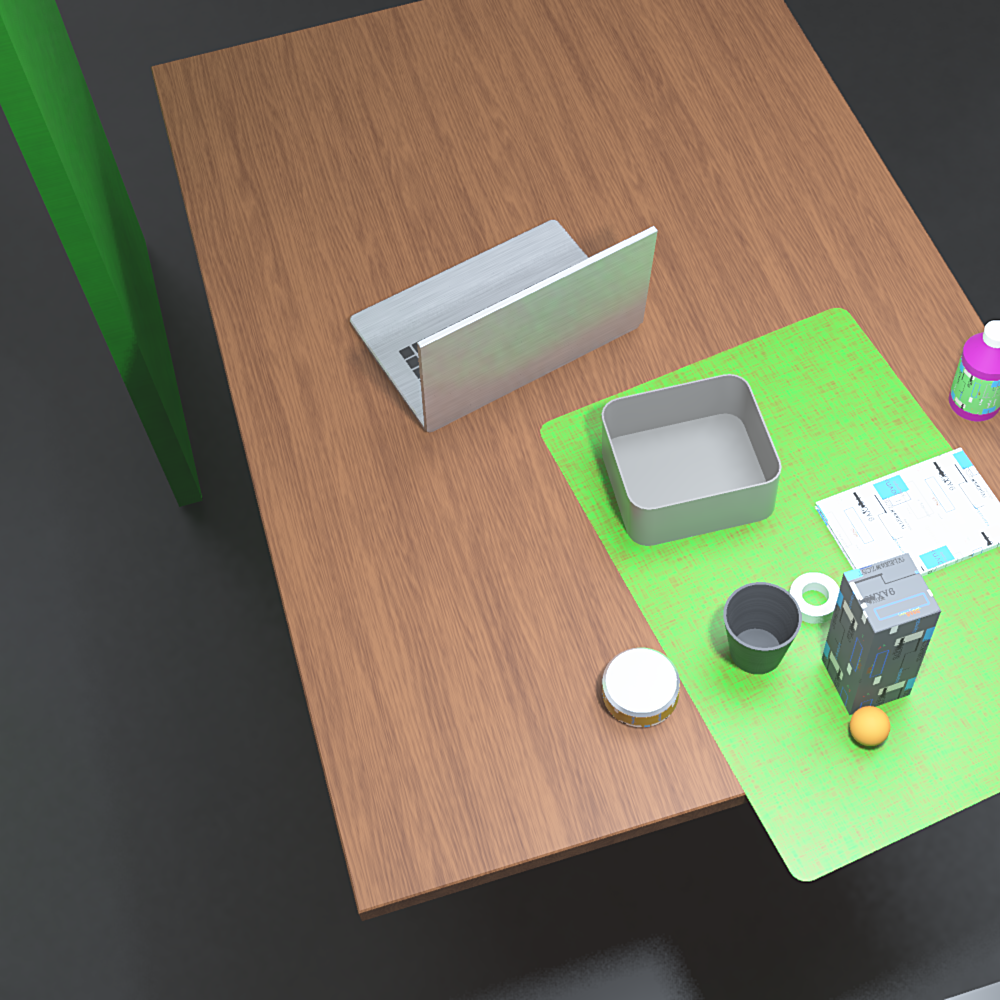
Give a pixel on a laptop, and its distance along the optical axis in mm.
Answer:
(508, 327), 1797 mm

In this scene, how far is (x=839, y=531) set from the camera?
1785 millimetres

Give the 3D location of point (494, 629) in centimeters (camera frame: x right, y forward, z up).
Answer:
(-0.6, 175.4, -15.0)

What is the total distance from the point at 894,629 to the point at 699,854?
94.1 cm

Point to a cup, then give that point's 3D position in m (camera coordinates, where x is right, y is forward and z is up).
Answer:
[761, 625], at (0.297, 1.723, -0.143)

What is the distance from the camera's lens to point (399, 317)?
78.84 inches

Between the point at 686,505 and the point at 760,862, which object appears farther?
the point at 760,862

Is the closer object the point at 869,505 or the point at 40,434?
the point at 869,505

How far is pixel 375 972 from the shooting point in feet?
7.492

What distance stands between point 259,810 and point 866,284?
124.9 cm

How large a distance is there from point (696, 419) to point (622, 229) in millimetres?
337

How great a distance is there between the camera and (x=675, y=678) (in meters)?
1.668

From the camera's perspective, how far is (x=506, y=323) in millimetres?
1787

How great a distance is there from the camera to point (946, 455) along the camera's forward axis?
183.3 cm

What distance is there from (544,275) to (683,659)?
1.936 feet

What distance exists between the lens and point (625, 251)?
1799 mm

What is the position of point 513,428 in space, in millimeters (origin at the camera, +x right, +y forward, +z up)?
(17, 1908, 90)

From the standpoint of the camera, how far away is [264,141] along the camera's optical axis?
87.23 inches

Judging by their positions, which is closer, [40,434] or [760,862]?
[760,862]
